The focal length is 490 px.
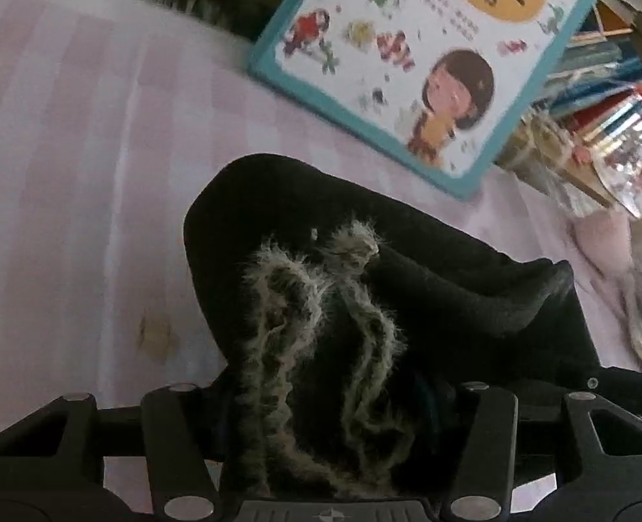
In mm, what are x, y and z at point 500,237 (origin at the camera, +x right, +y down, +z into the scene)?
(170, -22, 443)

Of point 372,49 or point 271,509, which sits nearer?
point 271,509

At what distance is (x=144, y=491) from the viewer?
168mm

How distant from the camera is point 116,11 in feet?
0.934

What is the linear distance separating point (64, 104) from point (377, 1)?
229mm

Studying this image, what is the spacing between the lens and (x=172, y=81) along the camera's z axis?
0.285 m

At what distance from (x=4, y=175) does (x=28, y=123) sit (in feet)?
0.116

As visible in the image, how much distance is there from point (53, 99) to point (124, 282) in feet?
0.371

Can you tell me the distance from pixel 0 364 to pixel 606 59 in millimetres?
668

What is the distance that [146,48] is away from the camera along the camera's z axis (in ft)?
0.938

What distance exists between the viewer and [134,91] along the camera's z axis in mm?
264

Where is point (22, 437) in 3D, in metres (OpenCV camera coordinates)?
(-0.056, 0.033, 0.075)

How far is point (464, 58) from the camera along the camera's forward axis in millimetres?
364

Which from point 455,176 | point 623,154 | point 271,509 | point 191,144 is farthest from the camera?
point 623,154

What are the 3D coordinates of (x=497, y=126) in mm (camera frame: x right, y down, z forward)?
(157, -119, 406)

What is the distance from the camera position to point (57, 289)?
187 mm

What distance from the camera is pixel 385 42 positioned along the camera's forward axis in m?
0.340

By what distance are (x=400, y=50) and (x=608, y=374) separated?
0.281 metres

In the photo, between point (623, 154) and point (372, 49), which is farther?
point (623, 154)

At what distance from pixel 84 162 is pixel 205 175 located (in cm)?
7.1

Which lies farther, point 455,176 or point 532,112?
point 532,112

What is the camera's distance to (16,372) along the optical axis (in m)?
0.160

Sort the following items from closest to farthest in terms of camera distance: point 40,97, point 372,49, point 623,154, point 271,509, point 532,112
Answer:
1. point 271,509
2. point 40,97
3. point 372,49
4. point 532,112
5. point 623,154
